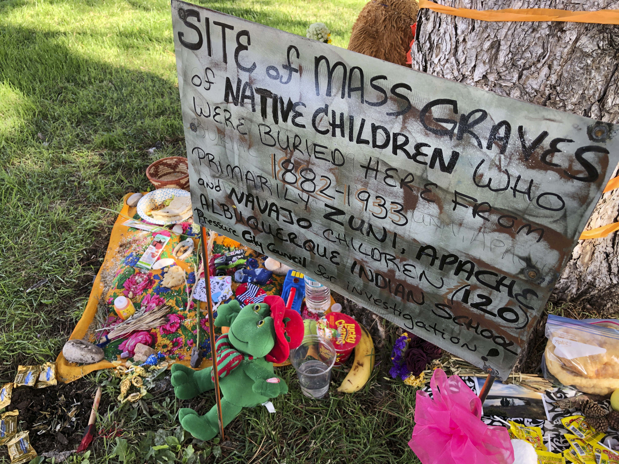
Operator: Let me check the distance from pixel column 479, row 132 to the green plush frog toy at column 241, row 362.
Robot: about 62.8cm
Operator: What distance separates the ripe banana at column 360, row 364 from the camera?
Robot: about 108.9cm
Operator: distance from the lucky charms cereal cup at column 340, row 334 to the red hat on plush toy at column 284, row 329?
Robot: about 19.0cm
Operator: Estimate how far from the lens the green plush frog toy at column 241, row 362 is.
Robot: about 99.1cm
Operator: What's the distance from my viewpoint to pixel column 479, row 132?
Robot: about 60.2cm
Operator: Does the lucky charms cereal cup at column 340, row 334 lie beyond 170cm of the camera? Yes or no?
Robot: no
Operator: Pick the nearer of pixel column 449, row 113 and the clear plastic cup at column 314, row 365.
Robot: pixel column 449, row 113
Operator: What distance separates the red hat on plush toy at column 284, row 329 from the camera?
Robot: about 96.5cm
